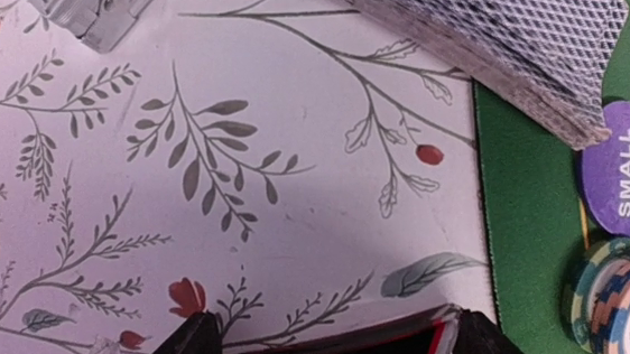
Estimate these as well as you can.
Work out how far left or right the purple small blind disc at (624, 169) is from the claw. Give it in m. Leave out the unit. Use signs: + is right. 0.096
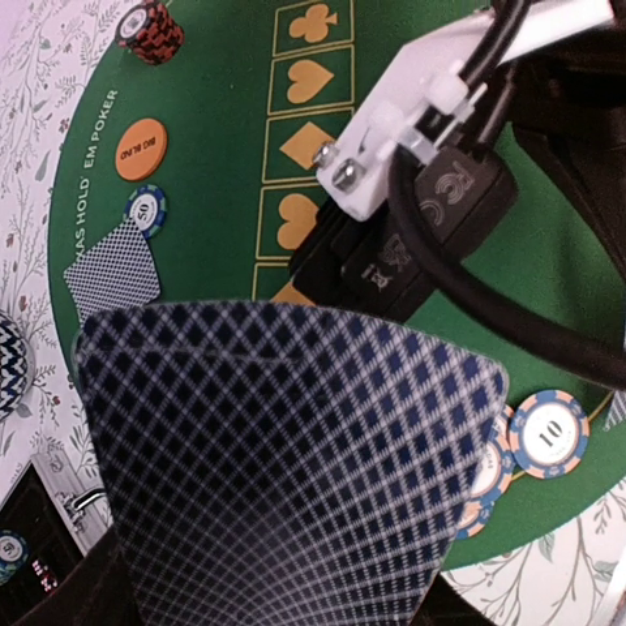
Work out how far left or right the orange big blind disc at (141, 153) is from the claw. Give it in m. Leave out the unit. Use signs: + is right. -0.083
